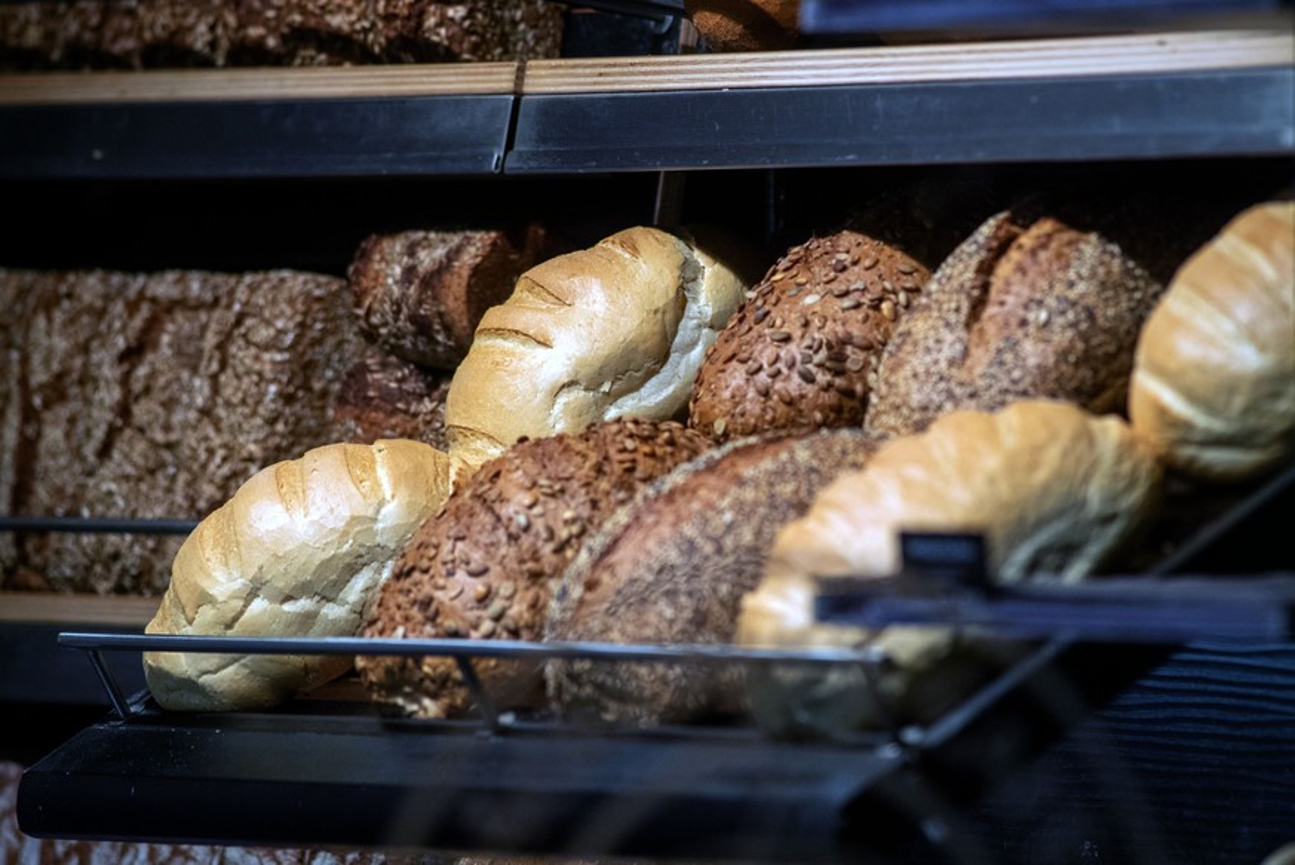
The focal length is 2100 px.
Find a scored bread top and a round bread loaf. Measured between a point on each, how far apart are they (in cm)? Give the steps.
Scored bread top: pixel (591, 340), depth ≈ 125.0 cm
Round bread loaf: pixel (942, 484), depth ≈ 96.6 cm
Difference across the image ≈ 18.7 cm
Depth difference = 125.0 - 96.6 = 28.4 cm
Distance = √(difference across the image² + depth difference²) = √(18.7² + 28.4²) = 34.0 cm
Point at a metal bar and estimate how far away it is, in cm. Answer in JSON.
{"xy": [473, 650], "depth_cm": 101.4}
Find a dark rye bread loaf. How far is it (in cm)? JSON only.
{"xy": [508, 555], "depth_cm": 111.8}
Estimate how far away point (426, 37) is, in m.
1.388
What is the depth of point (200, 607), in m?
1.182
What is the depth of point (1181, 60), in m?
1.056
